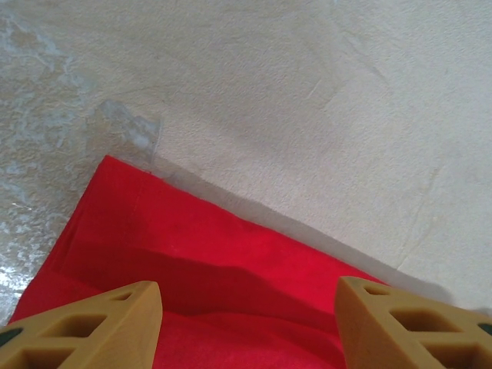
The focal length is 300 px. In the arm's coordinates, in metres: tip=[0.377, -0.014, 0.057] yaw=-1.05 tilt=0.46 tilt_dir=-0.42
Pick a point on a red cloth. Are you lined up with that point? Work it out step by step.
Red cloth: at (248, 292)
Going straight down, the gripper lands at: (221, 259)
Offset right in the image: about 0.011 m
Offset up in the image: about -0.017 m
Image right, in the arm's axes = (cos(yaw), sin(yaw)) = (cos(-1.05), sin(-1.05)) = (0.498, -0.867)
Image up, in the arm's axes = (-sin(yaw), cos(yaw)) = (0.867, 0.498)
Move = offset right * image right + offset up * image up = 0.011 * (0.498, -0.867) + (-0.017) * (0.867, 0.498) = (-0.009, -0.018) m
Goal = tip + move = (0.377, -0.014) + (-0.009, -0.018) = (0.368, -0.032) m
Distance to move = sqrt((-0.009)^2 + (-0.018)^2) = 0.02012 m
Lined up (within 0.02 m)? 0.02012 >= 0.02, so no
